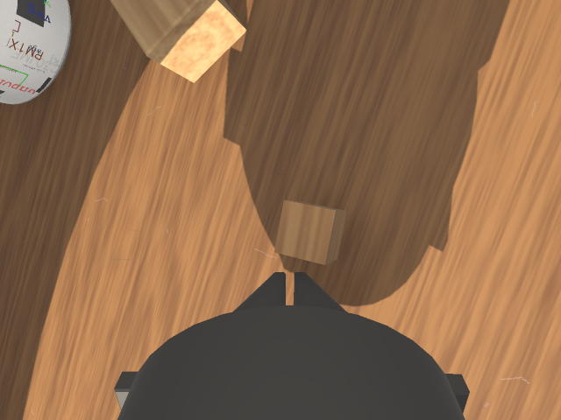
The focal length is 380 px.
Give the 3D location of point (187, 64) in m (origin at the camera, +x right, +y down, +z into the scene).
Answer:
(-0.038, -0.059, 0.156)

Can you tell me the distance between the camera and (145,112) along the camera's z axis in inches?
7.03

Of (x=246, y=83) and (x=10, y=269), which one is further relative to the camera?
(x=10, y=269)

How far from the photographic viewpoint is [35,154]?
0.204 m

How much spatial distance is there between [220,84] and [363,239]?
0.291ft

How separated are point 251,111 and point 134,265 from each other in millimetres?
90

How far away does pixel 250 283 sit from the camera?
158mm

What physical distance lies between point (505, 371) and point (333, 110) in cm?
10.7

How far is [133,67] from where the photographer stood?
0.181 meters

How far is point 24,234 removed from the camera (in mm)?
207

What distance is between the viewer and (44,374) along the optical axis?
0.200 meters

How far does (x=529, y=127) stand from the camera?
12.4cm

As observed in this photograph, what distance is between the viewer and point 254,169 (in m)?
0.158

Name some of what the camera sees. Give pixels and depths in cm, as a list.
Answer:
- block (310, 232): 13.0 cm

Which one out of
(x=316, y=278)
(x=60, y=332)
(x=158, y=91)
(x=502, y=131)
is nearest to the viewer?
(x=502, y=131)

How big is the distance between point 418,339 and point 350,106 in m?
0.088

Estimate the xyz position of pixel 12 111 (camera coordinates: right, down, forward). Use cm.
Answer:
(-14.7, -5.4, 21.1)

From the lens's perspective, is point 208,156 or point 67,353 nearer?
point 208,156
